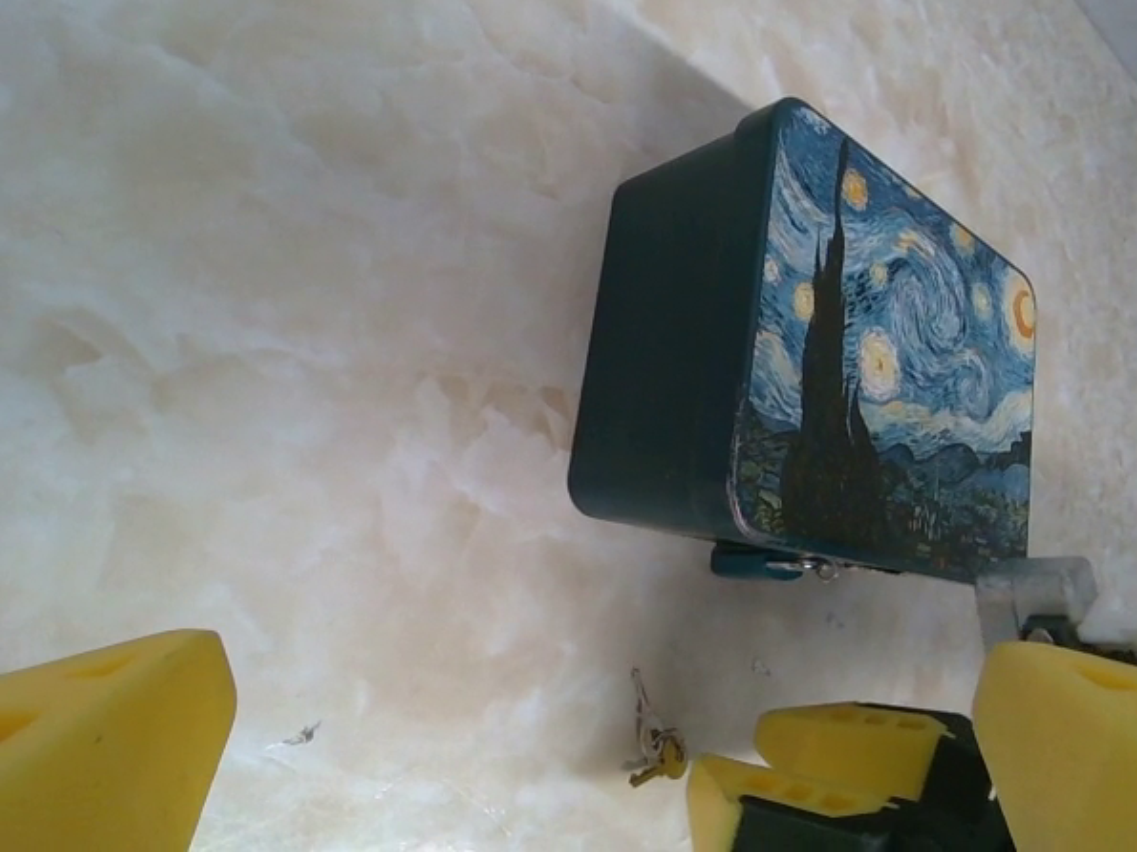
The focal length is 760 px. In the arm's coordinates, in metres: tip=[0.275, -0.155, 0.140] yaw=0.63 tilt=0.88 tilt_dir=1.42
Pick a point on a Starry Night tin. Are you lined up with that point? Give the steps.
Starry Night tin: pixel (889, 358)
Going straight down, the gripper lands at: (278, 581)
Error right in the picture ≈ 0.159 m
Error up in the picture ≈ 0.066 m
Picture right, in the arm's axes = (cos(yaw), sin(yaw)) = (cos(0.63), sin(0.63)) = (0.808, 0.589)
Picture up, in the arm's axes = (-sin(yaw), cos(yaw)) = (-0.589, 0.808)
Move = error right × picture right + error up × picture up = 0.159 × (0.808, 0.589) + 0.066 × (-0.589, 0.808) = (0.090, 0.147) m
Goal = tip + move = (0.275, -0.155) + (0.090, 0.147) = (0.365, -0.008) m
Distance to move = √(0.090² + 0.147²) = 0.172 m
Lined up (within 0.02 m)? 0.172 ≥ 0.02, so no
